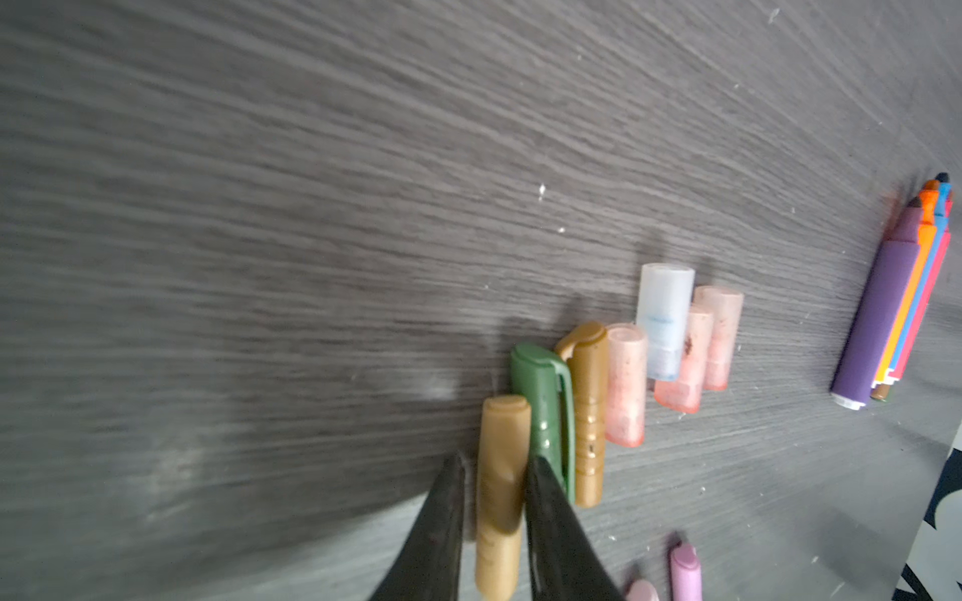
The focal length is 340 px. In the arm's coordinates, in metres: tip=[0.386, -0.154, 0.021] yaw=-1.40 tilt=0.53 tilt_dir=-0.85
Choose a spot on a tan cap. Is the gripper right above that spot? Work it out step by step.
Tan cap: at (502, 426)
Where the gripper would land: (490, 481)
Gap right in the picture ≈ 0.001 m
Gap up in the picture ≈ 0.018 m
Picture right, in the arm's axes = (cos(yaw), sin(yaw)) = (cos(-1.40), sin(-1.40)) = (0.170, -0.985)
Picture up, in the arm's axes = (-sin(yaw), cos(yaw)) = (0.985, 0.170)
Move = gap right · picture right + gap up · picture up = 0.001 · (0.170, -0.985) + 0.018 · (0.985, 0.170) = (0.018, 0.002) m
New position = tip + move = (0.386, -0.154) + (0.018, 0.002) = (0.404, -0.152) m
Length of the move = √(0.018² + 0.002²) = 0.018 m
Lined up (within 0.02 m)? 0.018 < 0.02, so yes
